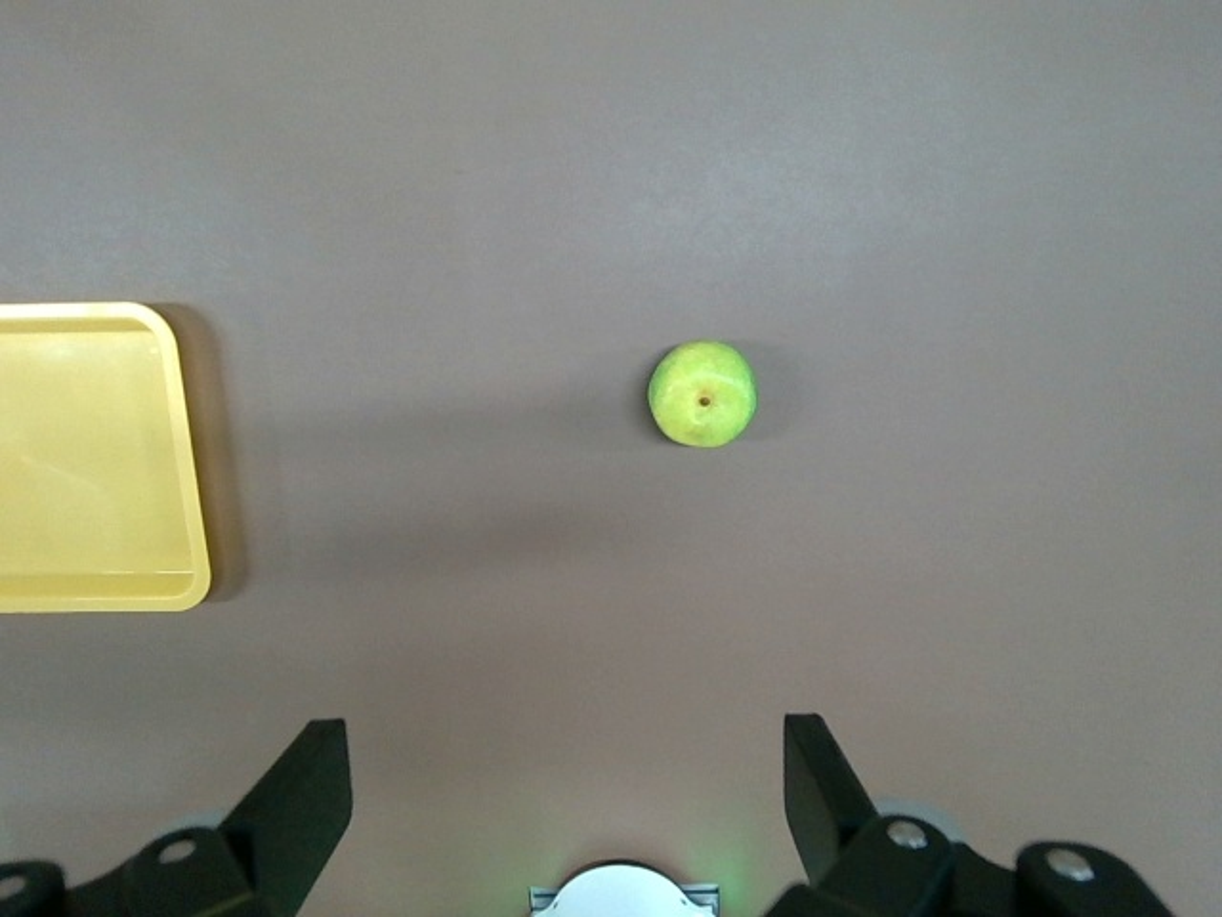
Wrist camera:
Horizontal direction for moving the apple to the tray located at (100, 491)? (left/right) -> left
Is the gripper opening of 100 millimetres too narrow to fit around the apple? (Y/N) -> N.
